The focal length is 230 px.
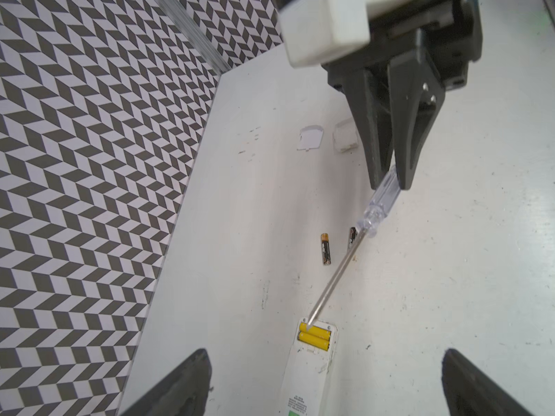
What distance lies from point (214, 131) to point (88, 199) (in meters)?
0.294

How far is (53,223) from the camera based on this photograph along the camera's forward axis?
0.468 metres

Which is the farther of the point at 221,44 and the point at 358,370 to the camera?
the point at 221,44

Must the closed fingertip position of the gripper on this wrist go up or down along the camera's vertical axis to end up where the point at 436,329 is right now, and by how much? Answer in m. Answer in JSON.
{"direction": "down", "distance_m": 0.062}

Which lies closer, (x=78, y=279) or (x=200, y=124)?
(x=78, y=279)

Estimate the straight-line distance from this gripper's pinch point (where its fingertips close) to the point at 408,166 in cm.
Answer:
14.2

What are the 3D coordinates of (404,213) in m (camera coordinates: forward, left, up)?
(0.282, -0.168, -0.006)

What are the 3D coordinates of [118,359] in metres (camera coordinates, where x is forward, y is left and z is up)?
(0.489, 0.297, -0.273)

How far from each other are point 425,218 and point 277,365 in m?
0.266

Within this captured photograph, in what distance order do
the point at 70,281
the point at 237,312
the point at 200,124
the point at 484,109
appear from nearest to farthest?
the point at 484,109 < the point at 237,312 < the point at 70,281 < the point at 200,124

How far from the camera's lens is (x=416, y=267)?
0.816 feet

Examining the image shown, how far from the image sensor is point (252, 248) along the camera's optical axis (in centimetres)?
41.5

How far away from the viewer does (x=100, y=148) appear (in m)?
0.539

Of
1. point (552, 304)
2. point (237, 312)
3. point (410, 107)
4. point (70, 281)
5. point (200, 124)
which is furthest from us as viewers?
point (200, 124)

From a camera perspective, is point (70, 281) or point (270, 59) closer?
point (70, 281)

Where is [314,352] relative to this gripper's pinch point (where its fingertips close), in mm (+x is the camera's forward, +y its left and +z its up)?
(189, -29, -112)

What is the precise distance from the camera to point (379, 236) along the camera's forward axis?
0.950 feet

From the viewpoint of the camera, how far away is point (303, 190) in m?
0.400

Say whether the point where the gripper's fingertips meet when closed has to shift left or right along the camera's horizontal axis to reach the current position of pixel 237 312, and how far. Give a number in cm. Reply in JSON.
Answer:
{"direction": "left", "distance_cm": 7.7}

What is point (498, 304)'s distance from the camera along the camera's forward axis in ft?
0.623

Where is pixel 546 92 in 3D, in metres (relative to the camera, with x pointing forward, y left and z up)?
(0.239, -0.324, 0.135)

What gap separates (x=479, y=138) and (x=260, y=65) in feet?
1.838

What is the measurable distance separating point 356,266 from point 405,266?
2.43 inches

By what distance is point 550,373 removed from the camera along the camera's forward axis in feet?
0.491

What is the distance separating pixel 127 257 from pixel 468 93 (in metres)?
0.661

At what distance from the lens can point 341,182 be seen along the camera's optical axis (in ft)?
1.182

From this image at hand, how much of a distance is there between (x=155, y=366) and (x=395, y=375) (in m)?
0.411
